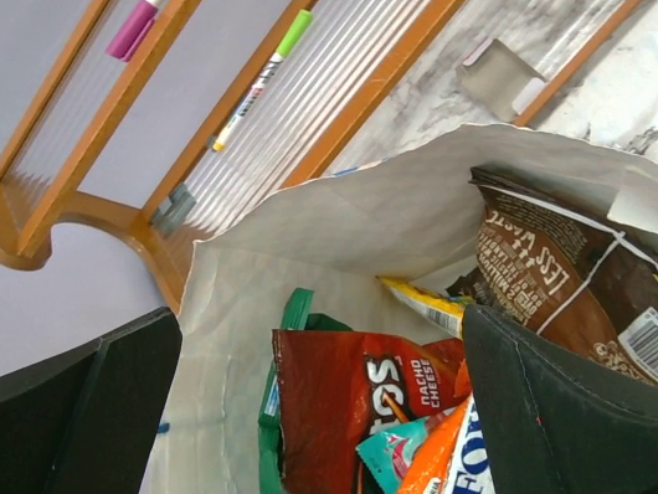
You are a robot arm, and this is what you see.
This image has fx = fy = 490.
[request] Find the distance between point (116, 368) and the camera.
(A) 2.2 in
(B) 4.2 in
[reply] (B)
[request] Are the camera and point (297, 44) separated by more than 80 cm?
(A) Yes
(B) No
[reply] (B)
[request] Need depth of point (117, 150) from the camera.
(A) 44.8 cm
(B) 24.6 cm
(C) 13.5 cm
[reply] (A)
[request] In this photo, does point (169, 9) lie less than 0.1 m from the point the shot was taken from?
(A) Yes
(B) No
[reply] (B)
